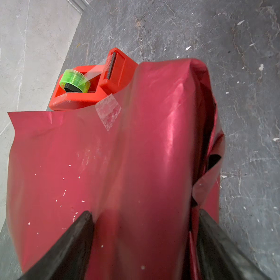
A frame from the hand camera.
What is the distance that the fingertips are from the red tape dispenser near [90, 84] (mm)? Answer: roughly 181 millimeters
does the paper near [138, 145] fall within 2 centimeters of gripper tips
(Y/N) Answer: N
